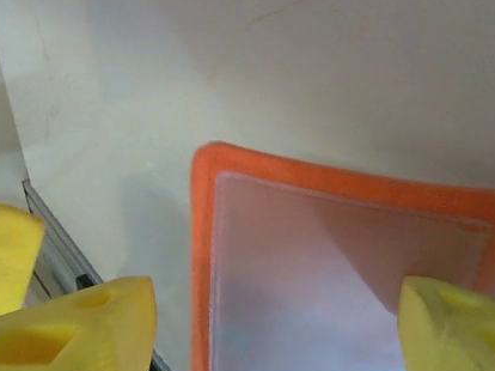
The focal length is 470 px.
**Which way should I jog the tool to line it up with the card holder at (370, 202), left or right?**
right

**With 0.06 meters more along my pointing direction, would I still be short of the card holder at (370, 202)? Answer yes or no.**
No.

